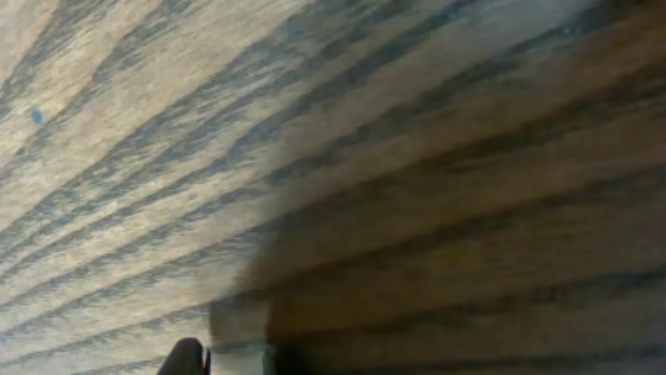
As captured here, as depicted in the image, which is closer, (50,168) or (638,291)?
(638,291)

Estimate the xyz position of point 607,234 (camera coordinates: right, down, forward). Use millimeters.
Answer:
(28, 5, 65)

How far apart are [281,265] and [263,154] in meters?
0.018

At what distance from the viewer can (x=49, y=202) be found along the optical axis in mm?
107

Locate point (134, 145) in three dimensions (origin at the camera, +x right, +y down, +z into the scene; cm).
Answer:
(-3.2, -0.7, 9.0)

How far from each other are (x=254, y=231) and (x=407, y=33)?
0.038 meters

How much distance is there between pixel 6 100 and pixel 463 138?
82 millimetres

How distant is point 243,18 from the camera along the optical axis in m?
0.071

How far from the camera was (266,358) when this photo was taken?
0.089 meters

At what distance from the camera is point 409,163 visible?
7.1cm

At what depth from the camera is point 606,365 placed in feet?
0.238

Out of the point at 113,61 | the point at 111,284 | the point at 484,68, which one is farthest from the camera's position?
the point at 111,284

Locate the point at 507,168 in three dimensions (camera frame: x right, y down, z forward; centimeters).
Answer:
(1.9, -0.2, 6.6)

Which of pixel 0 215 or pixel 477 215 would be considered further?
pixel 0 215

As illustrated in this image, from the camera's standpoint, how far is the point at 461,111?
6.5 centimetres

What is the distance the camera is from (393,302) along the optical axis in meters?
0.082

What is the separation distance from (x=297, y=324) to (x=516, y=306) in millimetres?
34

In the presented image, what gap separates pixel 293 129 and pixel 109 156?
0.122 ft

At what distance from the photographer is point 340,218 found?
0.079m

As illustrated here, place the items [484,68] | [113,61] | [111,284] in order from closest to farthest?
1. [484,68]
2. [113,61]
3. [111,284]

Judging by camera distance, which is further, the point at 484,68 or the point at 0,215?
the point at 0,215

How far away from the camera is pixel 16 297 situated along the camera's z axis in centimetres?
13.1
